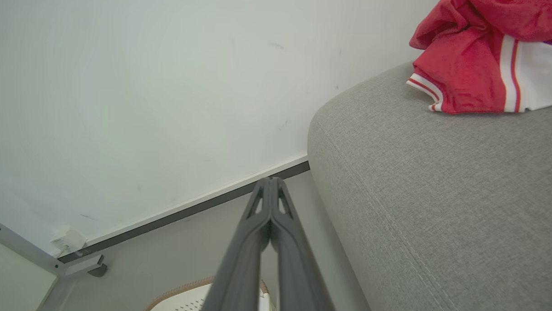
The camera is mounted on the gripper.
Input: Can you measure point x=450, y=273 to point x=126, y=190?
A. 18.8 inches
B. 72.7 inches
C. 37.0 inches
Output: C
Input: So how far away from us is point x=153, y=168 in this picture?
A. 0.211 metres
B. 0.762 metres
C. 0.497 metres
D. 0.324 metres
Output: B
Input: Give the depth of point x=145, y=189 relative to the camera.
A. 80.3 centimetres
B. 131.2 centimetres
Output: A
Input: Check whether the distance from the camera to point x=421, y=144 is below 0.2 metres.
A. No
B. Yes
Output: A
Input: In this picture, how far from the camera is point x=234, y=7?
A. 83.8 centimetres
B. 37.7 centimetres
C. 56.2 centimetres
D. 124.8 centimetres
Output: C
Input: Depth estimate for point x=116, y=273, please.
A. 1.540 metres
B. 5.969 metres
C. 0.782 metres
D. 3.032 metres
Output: C
